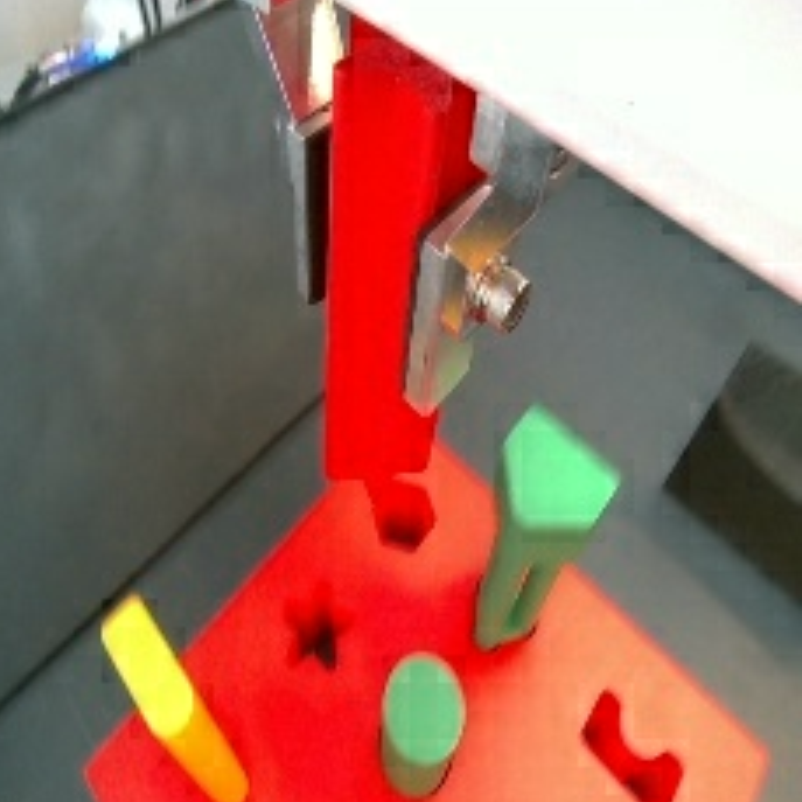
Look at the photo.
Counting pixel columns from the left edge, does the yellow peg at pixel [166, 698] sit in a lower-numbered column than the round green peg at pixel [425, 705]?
Yes.

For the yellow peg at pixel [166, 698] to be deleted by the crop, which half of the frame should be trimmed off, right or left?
Left.

